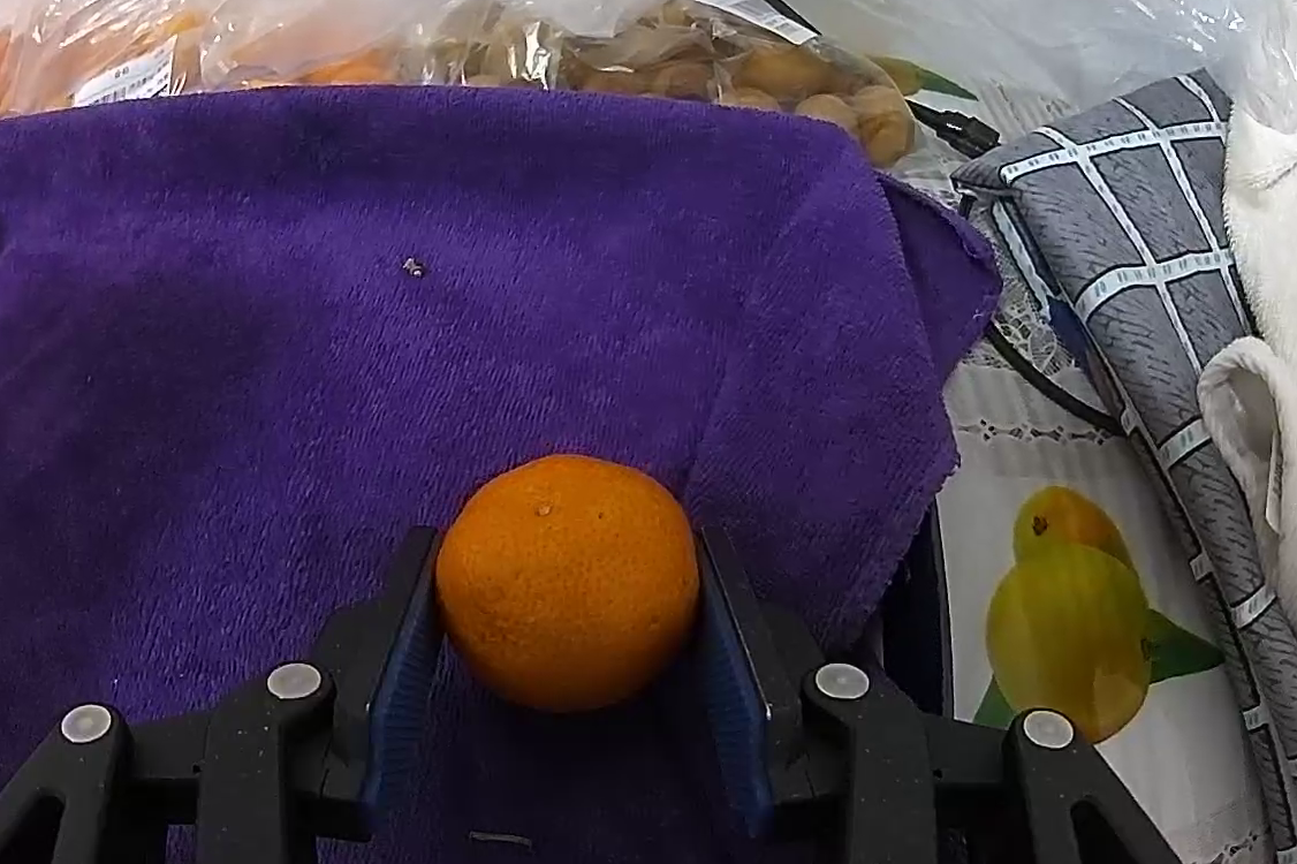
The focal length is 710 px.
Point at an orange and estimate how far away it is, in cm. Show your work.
Position in the image: (568, 577)
Endpoints: (437, 583), (698, 583)
Apparent size = 698 − 437 = 261 px
Physical size ≈ 3.8 cm
Distance = focal length × physical size / apparent size = 710 × 3.8 / 261 = 10.3 cm
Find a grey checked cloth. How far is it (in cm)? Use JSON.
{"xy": [1106, 207], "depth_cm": 14.7}
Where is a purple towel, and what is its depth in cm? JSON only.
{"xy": [191, 348], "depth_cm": 16.6}
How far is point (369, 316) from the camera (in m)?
0.17
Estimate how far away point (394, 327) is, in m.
0.17
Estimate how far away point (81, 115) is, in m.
0.19
